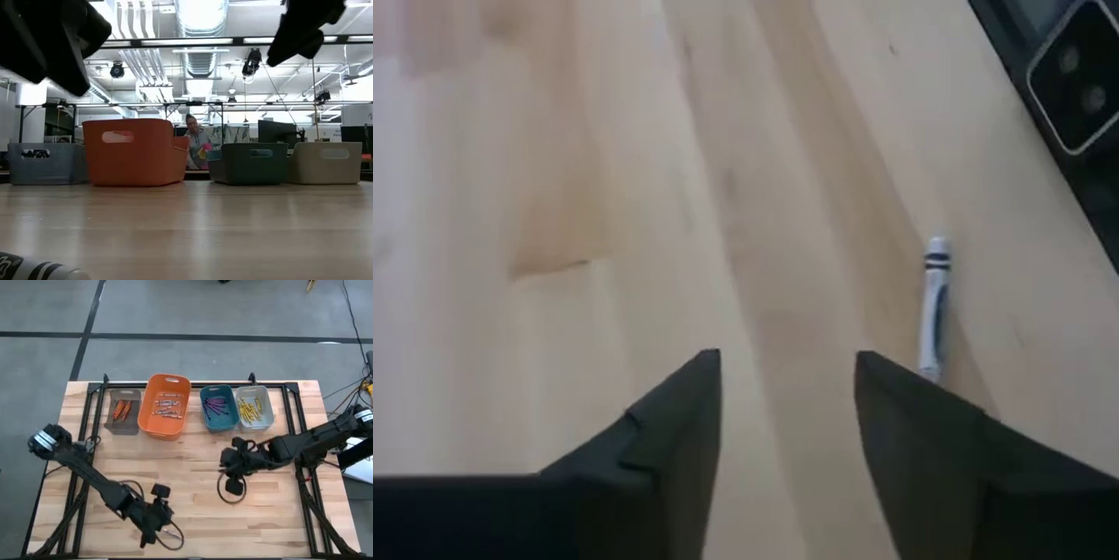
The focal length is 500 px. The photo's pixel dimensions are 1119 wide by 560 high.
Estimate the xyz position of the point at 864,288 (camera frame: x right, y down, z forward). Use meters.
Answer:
(0.045, 0.003, 0.192)

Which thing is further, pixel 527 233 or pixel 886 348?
pixel 527 233

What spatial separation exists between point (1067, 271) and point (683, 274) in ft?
0.479

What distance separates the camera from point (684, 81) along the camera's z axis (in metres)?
0.232

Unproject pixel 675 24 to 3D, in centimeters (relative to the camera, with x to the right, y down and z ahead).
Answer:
(-3.4, -12.4, 24.4)

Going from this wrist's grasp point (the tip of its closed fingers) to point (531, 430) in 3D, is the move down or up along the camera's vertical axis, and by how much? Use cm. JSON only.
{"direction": "down", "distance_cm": 3.6}

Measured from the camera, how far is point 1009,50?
22.1 centimetres

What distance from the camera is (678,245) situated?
0.671 feet

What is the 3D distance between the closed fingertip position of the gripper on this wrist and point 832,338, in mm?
81

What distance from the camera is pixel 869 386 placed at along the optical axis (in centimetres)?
9.4

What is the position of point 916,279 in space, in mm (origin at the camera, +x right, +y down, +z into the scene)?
(65, 0, 192)

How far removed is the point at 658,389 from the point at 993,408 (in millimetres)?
138

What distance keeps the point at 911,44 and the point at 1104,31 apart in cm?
8.0

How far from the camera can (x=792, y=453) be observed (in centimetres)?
17.5

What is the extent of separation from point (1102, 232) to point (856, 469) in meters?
0.130

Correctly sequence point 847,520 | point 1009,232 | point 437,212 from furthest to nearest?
1. point 437,212
2. point 1009,232
3. point 847,520

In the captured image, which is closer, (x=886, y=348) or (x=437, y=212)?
(x=886, y=348)

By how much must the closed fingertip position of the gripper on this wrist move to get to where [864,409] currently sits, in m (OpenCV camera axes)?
(0.014, 0.005, -0.011)

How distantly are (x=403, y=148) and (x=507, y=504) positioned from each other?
0.256m

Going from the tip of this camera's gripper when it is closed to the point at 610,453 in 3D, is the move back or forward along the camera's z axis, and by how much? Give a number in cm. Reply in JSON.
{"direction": "back", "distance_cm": 4.7}

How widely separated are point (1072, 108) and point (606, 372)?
199mm

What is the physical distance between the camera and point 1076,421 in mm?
171

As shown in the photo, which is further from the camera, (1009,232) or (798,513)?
(1009,232)

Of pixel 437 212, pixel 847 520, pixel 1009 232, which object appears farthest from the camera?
pixel 437 212

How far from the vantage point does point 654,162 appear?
8.61 inches

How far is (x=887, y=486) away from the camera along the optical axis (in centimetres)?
8.7

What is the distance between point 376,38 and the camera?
0.841ft
